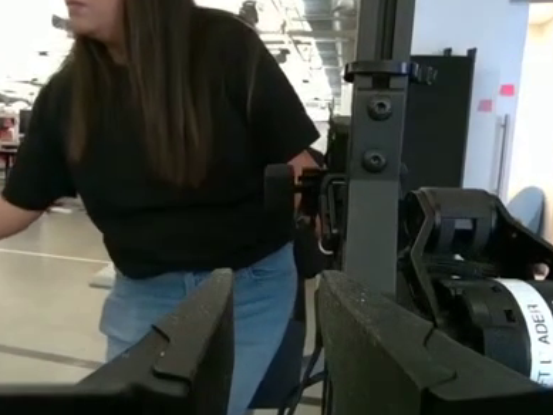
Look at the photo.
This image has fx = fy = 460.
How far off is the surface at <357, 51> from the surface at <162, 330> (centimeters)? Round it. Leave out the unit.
14
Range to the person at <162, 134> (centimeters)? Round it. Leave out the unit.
71
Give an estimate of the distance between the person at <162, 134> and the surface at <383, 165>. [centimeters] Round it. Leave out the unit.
59
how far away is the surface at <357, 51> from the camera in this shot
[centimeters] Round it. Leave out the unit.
18
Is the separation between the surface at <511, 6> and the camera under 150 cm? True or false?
false
